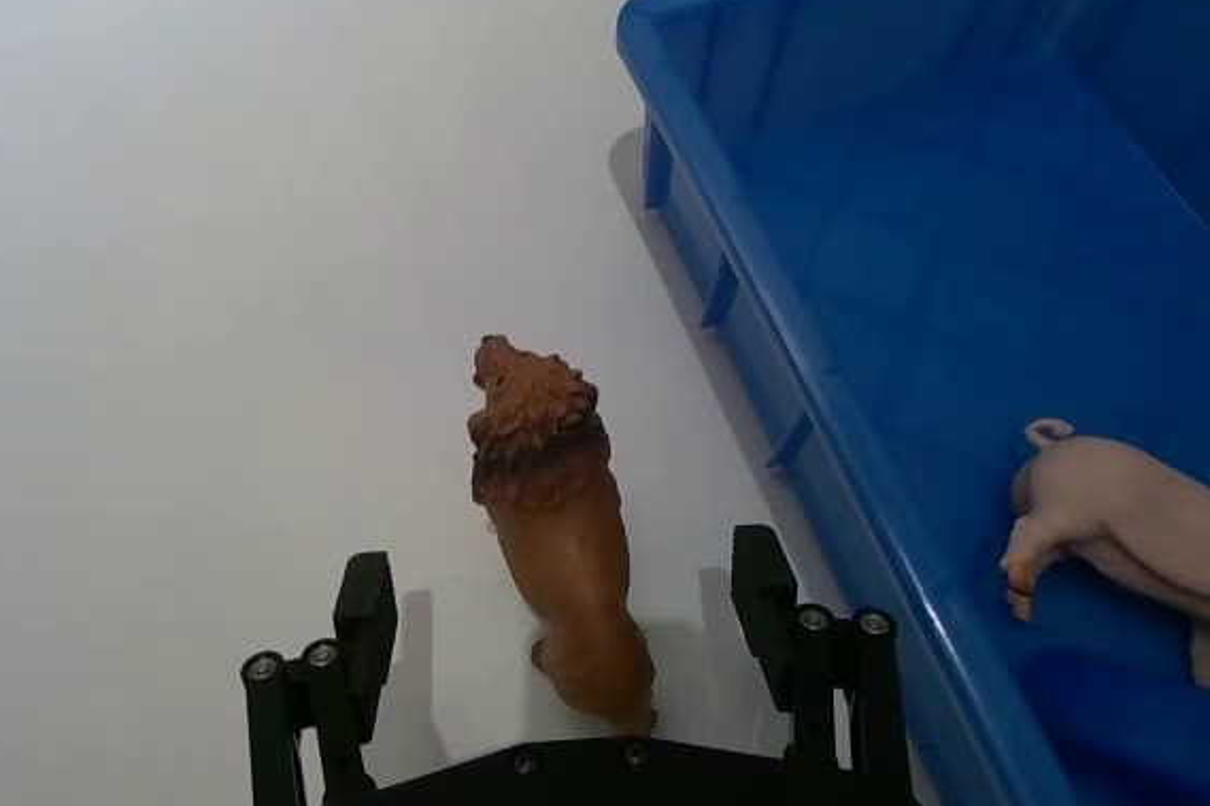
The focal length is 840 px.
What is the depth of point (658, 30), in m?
0.22
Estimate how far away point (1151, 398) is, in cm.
23.3
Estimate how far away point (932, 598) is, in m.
0.14
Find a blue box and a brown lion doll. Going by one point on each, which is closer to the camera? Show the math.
Blue box: pixel (930, 126), depth ≈ 27.9 cm
Brown lion doll: pixel (543, 483), depth ≈ 16.7 cm
Comparison: 16.7 < 27.9
Answer: brown lion doll
